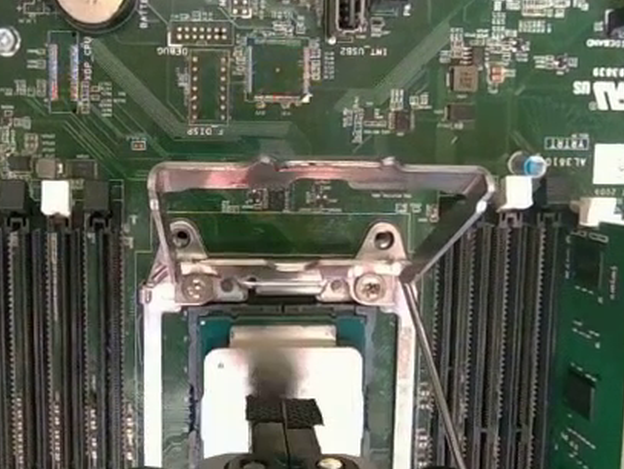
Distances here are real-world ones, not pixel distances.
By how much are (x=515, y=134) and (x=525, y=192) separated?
25 mm

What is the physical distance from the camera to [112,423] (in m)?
0.169

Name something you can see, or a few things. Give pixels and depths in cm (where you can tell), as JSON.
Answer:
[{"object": "load plate", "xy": [319, 177]}, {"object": "cpu", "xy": [246, 365], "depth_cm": 16.5}]

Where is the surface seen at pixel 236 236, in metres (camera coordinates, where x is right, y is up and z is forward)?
(-0.021, -0.001, 0.167)

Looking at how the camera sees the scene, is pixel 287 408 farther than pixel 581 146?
No

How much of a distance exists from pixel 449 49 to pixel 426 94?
14 mm

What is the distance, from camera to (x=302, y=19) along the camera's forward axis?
0.161 m

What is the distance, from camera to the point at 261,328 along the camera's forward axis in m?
0.166

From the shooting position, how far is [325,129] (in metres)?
0.167

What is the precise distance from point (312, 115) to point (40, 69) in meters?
0.074

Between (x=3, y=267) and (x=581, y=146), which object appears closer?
(x=3, y=267)

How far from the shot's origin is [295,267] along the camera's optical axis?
16.7 cm

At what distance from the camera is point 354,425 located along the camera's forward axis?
17.1 cm

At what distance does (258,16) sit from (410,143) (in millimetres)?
54

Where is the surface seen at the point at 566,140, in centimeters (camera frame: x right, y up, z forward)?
(7.2, 2.7, 17.7)

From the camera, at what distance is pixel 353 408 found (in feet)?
0.560

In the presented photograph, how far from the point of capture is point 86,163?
0.158 m
